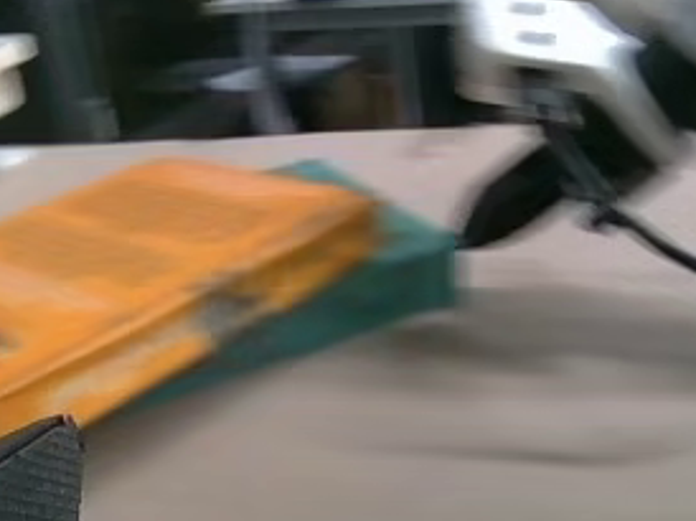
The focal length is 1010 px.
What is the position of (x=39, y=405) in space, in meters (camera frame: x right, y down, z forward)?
(-0.106, 0.050, 0.339)

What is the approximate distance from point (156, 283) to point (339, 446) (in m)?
0.100

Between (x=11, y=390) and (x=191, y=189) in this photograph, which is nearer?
(x=11, y=390)

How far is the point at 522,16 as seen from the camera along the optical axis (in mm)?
403

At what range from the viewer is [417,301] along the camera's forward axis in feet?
1.465

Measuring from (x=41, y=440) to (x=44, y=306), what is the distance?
0.977ft

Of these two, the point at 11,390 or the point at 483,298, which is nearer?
the point at 11,390

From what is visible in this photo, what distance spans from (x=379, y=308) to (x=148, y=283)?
0.105m

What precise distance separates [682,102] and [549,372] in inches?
4.44

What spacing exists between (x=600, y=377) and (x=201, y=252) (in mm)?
166

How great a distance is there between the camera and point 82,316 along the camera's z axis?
37.1 cm

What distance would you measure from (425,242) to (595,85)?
4.26 inches

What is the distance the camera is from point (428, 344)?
1.339 ft

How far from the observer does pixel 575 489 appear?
0.329 m

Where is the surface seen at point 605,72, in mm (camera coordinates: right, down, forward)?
(96, -69, 381)

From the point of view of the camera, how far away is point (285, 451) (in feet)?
1.117

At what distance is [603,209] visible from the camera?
40.7 centimetres

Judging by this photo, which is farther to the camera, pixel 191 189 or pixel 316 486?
pixel 191 189

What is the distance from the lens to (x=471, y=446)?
0.349 m

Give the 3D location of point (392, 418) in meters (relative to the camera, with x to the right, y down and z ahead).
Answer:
(0.017, 0.057, 0.363)

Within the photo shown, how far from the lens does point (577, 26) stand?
40.4 cm
